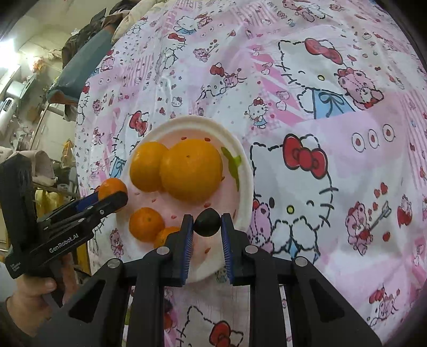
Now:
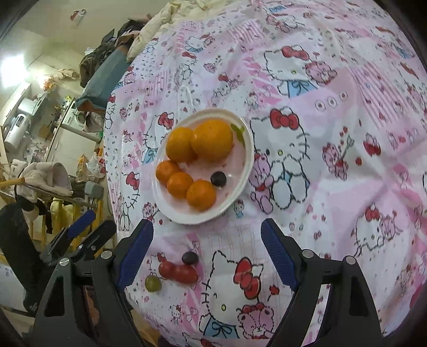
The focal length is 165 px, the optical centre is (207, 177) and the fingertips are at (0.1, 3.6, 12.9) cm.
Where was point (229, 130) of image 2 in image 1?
[217, 156]
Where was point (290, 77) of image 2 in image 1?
[317, 83]
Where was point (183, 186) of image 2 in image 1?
[148, 230]
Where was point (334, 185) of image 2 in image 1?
[348, 261]
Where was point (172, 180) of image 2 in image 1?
[132, 220]
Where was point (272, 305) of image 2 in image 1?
out of view
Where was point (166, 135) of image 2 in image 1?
[136, 145]
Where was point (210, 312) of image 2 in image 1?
out of view
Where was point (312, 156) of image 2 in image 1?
[333, 221]
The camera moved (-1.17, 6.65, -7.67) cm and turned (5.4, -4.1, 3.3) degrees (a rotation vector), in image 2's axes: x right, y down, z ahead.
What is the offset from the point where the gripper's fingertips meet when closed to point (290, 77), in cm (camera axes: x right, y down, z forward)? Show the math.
Match in image 1: (317, 83)
Lens distortion: significant, but it mostly cancels in the depth
Corrected for the turn = (317, 83) rotated by (-5.4, 4.1, -3.3) degrees = (323, 92)
Disparity in x = 323 − 290 = 33 px
Pixels from centre = 323 − 207 = 116 px
Depth = (focal length × move right − pixels from centre × move ahead) / disparity = (165 × (-1.17) − 116 × (-7.67)) / 33 = (-193.05 − (-889.72)) / 33 = 696.67 / 33 = 21.1 cm
Right of the camera ≈ 13.9 cm
Down from the camera ≈ -16.9 cm
Offset = (right, down, depth) − fingertips = (13.9, -16.9, 21.1) − (0.1, 3.6, 12.9) = (13.8, -20.5, 8.2) cm
Between the fingers? no
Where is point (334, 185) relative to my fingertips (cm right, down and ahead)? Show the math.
Match in image 1: (348, 261)
Lens distortion: too large to triangulate
Depth ≈ 15.1 cm
Right of the camera ≈ 14.9 cm
Down from the camera ≈ 0.9 cm
Offset = (right, down, depth) − fingertips = (14.9, 0.9, 15.1) − (0.1, 3.6, 12.9) = (14.8, -2.7, 2.2) cm
Between the fingers? no
